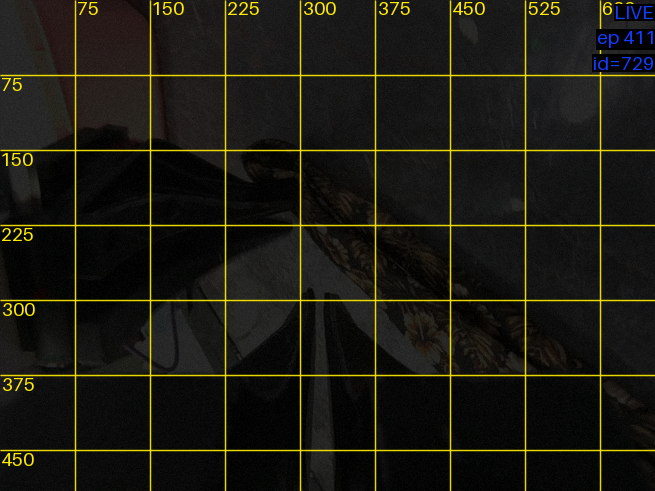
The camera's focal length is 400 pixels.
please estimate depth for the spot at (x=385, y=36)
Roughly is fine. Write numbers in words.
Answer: Fifteen centimetres.
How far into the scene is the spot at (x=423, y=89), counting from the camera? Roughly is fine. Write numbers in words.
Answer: Fourteen centimetres.
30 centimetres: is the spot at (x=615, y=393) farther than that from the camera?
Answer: No.
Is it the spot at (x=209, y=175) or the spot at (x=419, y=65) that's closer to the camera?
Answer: The spot at (x=419, y=65).
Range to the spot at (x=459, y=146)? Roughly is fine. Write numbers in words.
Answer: Thirteen centimetres.
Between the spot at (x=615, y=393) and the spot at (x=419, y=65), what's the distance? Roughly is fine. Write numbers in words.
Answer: Twelve centimetres.
